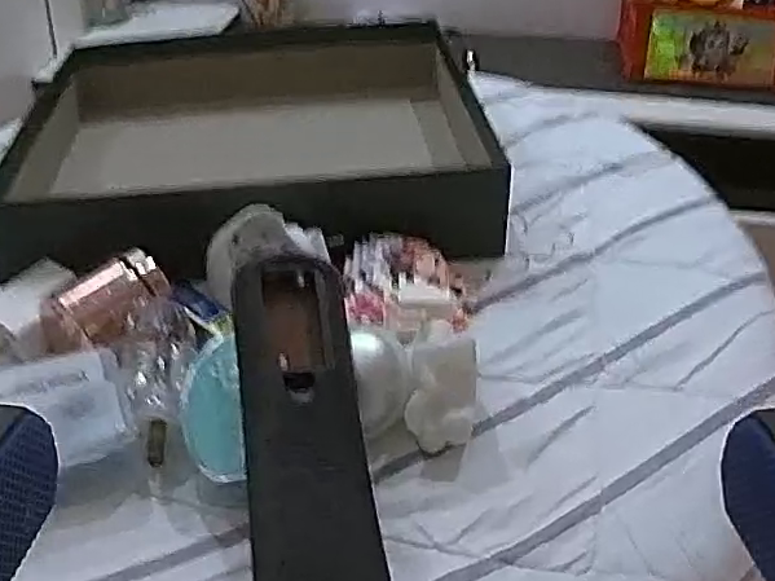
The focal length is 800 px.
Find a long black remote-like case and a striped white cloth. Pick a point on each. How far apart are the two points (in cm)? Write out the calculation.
Long black remote-like case: at (304, 445), depth ≈ 26.8 cm
Striped white cloth: at (593, 533), depth ≈ 26.9 cm
Difference in the image plane ≈ 11.2 cm
Depth difference = 26.9 - 26.8 = 0.1 cm
Total distance = √(difference in the image plane² + depth difference²) = √(11.2² + 0.1²) = 11.2 cm
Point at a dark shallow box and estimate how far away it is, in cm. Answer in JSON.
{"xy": [256, 132], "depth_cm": 55.8}
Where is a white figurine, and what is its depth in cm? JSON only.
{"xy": [445, 386], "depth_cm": 29.5}
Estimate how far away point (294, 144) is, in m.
0.540
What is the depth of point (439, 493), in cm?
29.0
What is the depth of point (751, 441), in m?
0.098
